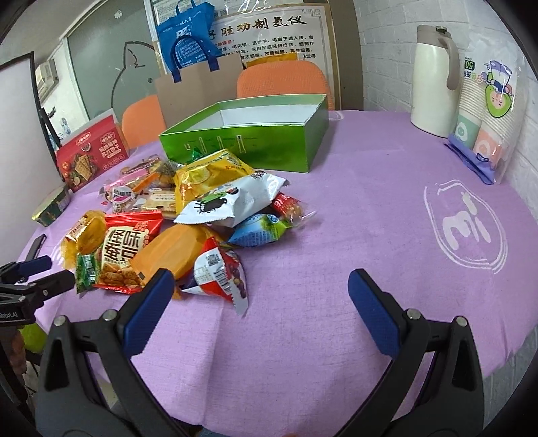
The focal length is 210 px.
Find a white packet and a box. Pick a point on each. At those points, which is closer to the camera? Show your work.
White packet: pixel (232, 202), depth ≈ 16.7 cm
Box: pixel (273, 132), depth ≈ 24.9 cm
Depths: 16.7 < 24.9
Answer: white packet
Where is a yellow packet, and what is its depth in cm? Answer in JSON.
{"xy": [195, 179], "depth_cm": 23.3}
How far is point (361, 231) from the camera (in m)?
0.182
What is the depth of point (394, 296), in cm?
12.6
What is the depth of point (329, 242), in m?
0.181
